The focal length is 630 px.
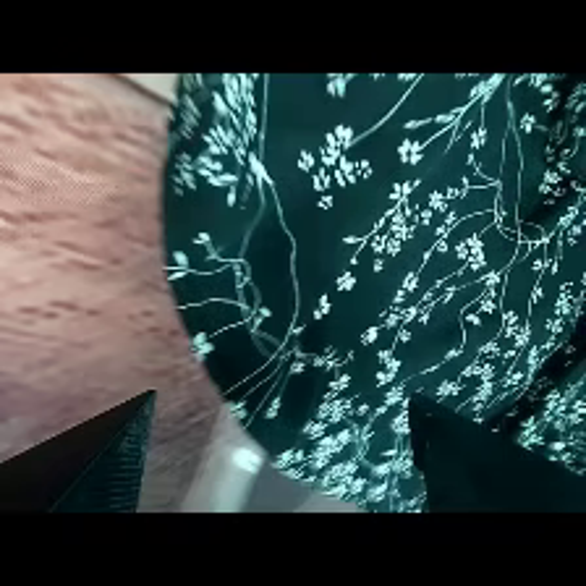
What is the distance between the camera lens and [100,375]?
6.60 inches

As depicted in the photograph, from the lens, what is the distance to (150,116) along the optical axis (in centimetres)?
14.8

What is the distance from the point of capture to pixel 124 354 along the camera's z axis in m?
0.170

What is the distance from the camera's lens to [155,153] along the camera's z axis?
153mm

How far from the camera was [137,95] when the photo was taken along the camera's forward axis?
5.67 inches

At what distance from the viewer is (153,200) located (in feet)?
0.516

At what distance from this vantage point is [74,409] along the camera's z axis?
0.546 feet

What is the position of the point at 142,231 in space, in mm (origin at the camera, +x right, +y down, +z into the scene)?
(-33, -18, 159)

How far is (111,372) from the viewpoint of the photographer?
0.556 ft

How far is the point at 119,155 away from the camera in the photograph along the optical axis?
5.79 inches

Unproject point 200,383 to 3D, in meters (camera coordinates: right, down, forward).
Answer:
(-0.022, 0.024, 0.187)
